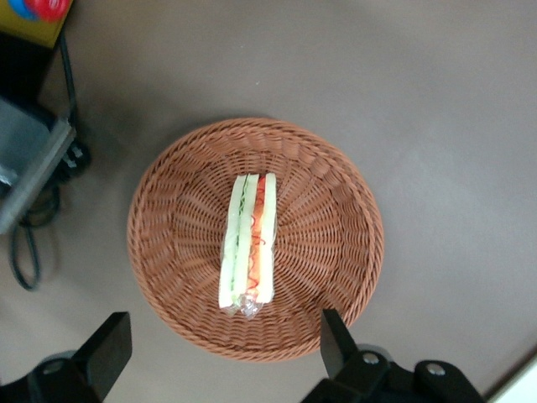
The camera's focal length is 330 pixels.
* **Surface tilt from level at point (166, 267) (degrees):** 62
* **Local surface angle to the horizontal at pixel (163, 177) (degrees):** 62
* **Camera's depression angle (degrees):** 77
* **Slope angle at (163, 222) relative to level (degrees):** 58
